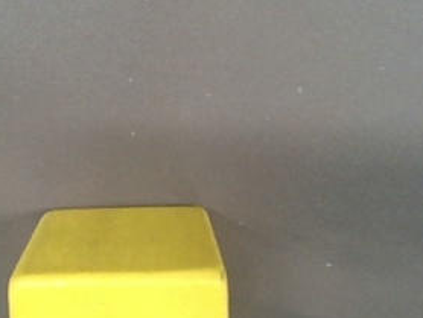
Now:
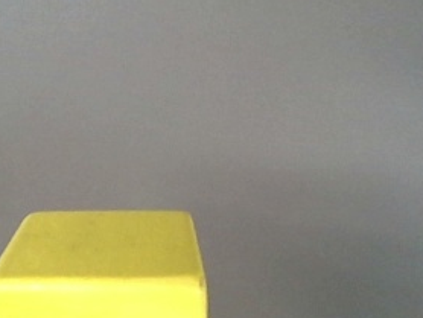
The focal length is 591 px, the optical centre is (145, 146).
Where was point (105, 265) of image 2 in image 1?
moved
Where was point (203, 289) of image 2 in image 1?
moved
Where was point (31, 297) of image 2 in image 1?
moved
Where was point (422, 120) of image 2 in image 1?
out of view
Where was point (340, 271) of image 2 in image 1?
out of view
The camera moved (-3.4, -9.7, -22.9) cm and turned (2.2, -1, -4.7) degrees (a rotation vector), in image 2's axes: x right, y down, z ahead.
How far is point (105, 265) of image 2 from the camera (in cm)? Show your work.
Same point in image 1: it moved, so can't triangulate
Depth ≈ 13.7 cm
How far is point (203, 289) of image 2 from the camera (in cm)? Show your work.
Same point in image 1: it moved, so can't triangulate
Depth ≈ 13.0 cm
